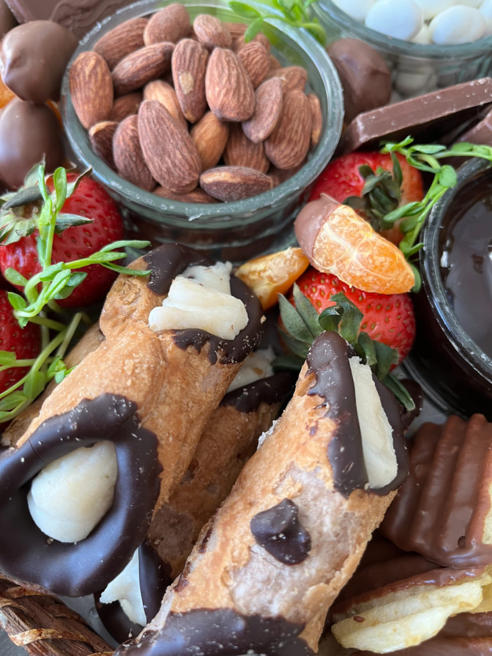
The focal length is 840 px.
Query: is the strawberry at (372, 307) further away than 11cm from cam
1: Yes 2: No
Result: 1
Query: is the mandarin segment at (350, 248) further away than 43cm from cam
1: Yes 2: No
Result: 2
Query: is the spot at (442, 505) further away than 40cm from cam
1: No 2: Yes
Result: 1
